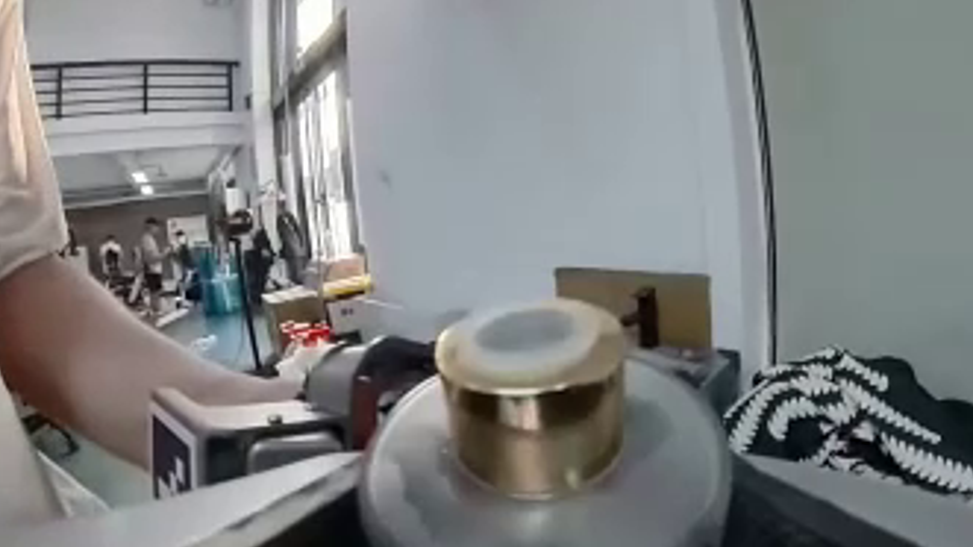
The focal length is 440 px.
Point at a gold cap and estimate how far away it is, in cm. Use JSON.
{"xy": [536, 401], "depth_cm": 5.9}
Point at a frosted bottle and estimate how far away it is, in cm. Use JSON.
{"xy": [551, 545], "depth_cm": 6.3}
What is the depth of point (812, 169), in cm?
119.7
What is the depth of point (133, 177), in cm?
479.0
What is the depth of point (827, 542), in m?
0.053
